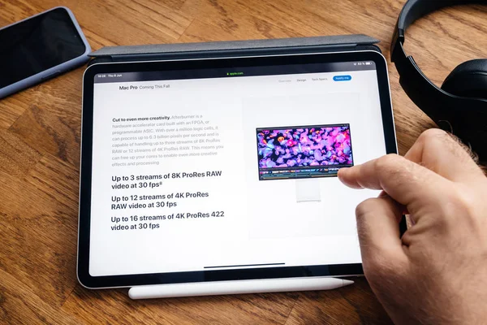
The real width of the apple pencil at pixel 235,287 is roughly 1.0 cm.
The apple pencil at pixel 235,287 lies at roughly 44.5 cm from the camera.
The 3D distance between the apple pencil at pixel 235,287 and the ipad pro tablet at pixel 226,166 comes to 9.2 cm.
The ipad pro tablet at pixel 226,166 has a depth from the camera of 45.8 cm.
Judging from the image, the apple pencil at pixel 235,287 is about 16.8 cm long.
